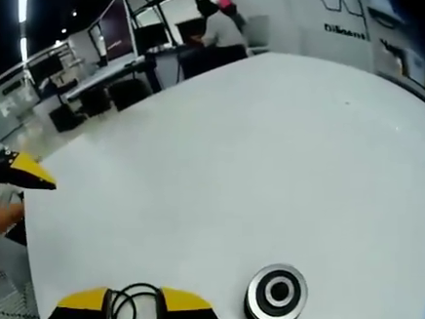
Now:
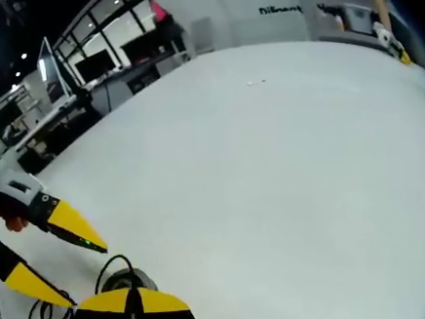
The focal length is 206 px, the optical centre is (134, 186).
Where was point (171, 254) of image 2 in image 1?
[294, 259]
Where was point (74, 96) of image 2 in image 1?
[143, 56]
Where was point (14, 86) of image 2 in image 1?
[57, 41]
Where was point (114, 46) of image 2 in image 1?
[169, 22]
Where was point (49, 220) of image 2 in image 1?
moved
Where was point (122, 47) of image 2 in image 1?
[177, 24]
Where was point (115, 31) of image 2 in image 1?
[172, 8]
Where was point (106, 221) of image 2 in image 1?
[208, 205]
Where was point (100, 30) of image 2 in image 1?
[157, 4]
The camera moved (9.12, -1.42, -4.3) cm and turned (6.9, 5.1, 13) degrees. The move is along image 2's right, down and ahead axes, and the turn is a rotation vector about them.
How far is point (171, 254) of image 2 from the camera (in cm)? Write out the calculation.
Match in image 1: (294, 259)
Lens distortion: too large to triangulate
Depth ~ 16.1 cm
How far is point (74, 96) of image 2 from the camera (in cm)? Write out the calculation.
Match in image 1: (143, 56)
Lens distortion: too large to triangulate
Depth ~ 59.8 cm
